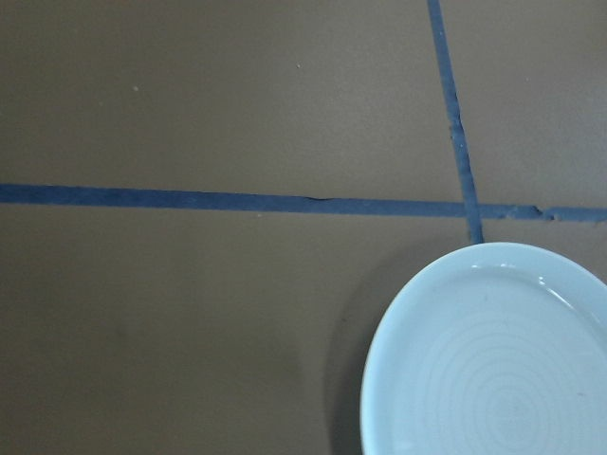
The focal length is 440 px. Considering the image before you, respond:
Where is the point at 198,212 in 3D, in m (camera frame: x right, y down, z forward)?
(-0.055, -0.009, 0.232)

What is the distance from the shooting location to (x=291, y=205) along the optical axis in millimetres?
245

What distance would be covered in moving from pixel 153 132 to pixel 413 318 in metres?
0.17

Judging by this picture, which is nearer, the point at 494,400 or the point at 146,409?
the point at 146,409

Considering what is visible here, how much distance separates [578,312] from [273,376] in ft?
0.60

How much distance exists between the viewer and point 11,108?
226 millimetres

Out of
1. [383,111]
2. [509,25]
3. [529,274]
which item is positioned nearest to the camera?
[529,274]

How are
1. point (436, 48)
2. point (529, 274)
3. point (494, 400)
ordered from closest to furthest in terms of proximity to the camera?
point (494, 400), point (529, 274), point (436, 48)

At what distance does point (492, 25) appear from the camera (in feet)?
1.06

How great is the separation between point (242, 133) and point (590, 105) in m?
0.26

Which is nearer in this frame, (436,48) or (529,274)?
(529,274)

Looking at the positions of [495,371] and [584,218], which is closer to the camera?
[495,371]

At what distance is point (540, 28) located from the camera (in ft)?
1.09

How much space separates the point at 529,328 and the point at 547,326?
0.01m

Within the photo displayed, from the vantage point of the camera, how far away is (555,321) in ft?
0.84

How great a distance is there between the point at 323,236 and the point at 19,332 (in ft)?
0.50

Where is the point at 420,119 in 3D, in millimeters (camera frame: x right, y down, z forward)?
(75, -71, 283)

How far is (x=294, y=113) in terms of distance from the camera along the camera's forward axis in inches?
10.36

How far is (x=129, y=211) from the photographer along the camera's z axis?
0.22 meters

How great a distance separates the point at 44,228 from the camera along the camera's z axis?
0.695 feet

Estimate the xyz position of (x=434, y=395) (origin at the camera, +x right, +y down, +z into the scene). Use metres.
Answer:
(0.068, 0.086, 0.228)

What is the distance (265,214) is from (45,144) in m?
0.12

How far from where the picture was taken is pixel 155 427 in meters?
0.20
